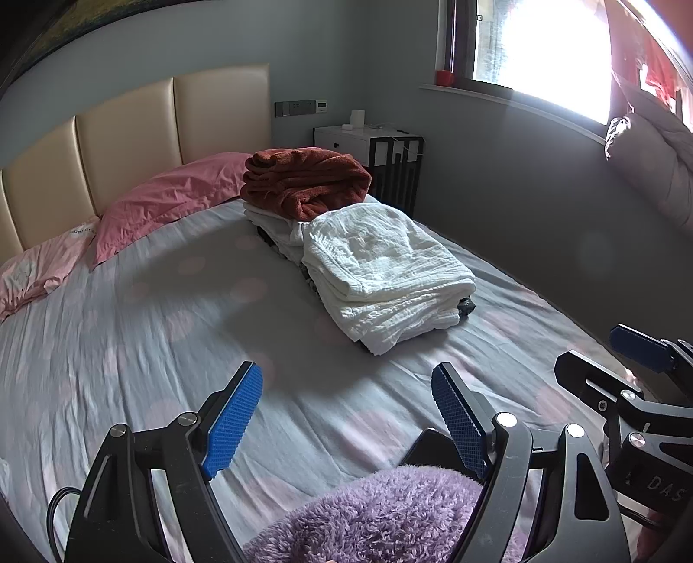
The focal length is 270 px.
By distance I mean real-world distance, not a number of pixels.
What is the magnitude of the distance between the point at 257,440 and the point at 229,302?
261 millimetres

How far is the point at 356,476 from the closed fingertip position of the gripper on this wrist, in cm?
21.2

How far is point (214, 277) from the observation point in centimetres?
50.3

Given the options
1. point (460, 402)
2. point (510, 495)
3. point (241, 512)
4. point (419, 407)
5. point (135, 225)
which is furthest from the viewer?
point (135, 225)

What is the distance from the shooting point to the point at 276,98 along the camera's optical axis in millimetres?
1075

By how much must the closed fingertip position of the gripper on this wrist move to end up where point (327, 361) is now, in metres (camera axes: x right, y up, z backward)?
(-0.027, -0.059, -0.239)

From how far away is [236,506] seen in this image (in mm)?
217

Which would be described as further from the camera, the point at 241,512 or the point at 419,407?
the point at 419,407

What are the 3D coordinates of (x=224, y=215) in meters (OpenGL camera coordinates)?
(-0.365, 0.236, -0.713)

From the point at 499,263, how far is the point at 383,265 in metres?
1.131

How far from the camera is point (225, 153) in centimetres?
85.0

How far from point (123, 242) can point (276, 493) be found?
2.713 ft

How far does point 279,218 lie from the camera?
53.5cm

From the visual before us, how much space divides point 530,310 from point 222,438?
551 mm

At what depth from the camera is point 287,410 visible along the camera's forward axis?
0.313m

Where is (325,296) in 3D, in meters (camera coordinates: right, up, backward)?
(-0.030, -0.003, -0.389)

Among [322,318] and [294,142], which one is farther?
[294,142]

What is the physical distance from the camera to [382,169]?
1215 mm

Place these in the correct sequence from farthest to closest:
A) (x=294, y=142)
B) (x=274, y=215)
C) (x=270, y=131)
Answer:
1. (x=294, y=142)
2. (x=270, y=131)
3. (x=274, y=215)

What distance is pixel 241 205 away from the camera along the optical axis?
0.764 meters

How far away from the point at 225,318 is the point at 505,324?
0.491 metres

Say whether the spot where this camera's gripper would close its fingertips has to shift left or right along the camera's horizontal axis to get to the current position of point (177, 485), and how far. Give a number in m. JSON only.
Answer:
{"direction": "left", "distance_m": 0.045}

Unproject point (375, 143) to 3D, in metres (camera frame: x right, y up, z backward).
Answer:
(0.133, 0.701, -1.089)

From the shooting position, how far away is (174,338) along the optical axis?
15.17 inches

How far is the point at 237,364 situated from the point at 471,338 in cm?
36.2

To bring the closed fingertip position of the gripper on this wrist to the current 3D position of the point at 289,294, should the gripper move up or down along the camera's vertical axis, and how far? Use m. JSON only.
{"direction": "up", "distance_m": 0.035}

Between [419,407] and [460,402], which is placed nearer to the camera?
[460,402]
